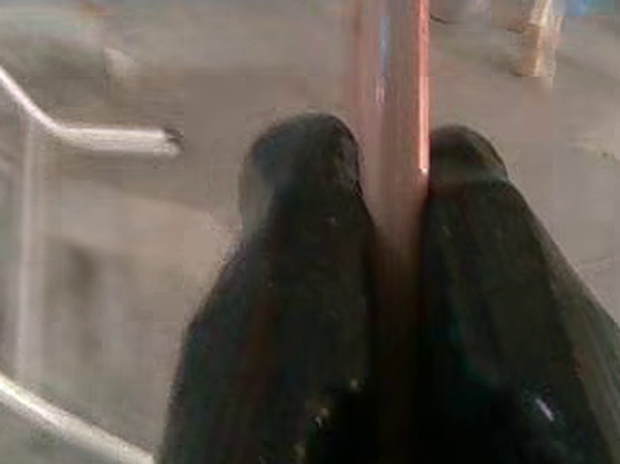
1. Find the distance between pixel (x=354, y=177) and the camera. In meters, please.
About 0.078 m from the camera.
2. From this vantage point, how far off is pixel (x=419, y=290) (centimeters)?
Its depth is about 7.3 cm.
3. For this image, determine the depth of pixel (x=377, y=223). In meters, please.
About 0.075 m from the camera.
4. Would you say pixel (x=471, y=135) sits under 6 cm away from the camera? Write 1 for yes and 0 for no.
0
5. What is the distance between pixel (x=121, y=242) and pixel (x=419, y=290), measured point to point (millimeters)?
approx 1050 mm
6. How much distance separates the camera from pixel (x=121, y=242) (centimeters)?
I'd estimate 108.8 cm.
